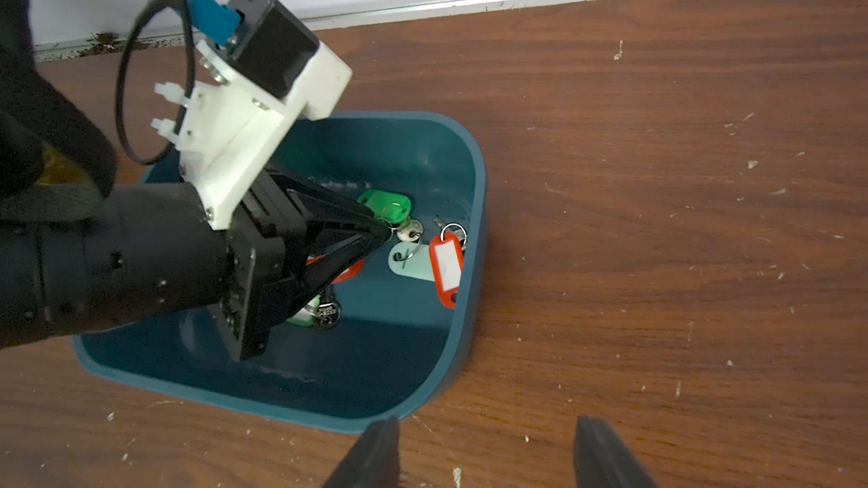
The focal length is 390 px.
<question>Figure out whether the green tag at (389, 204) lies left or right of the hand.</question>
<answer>Left</answer>
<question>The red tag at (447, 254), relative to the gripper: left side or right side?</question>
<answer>Left</answer>
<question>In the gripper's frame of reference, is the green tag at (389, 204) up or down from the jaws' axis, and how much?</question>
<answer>0.027 m down</answer>
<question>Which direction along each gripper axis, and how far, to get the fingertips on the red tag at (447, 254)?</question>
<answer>0.014 m left; 0.045 m down; 0.159 m forward</answer>
